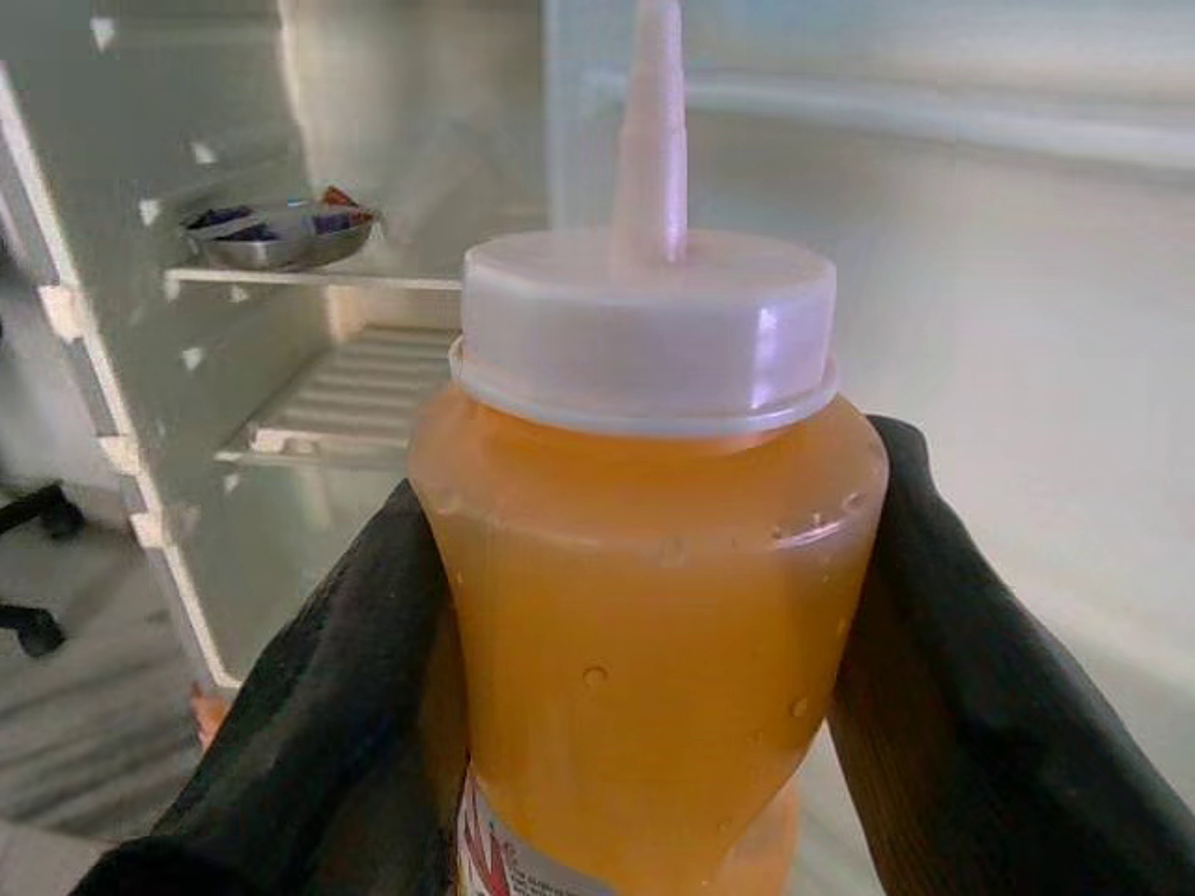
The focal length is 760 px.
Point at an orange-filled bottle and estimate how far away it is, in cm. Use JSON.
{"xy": [648, 476], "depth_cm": 6.2}
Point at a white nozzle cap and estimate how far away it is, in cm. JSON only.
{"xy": [637, 327], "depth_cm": 5.7}
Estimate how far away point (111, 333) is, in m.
0.574
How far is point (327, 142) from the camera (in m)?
0.793
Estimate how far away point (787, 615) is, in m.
0.064
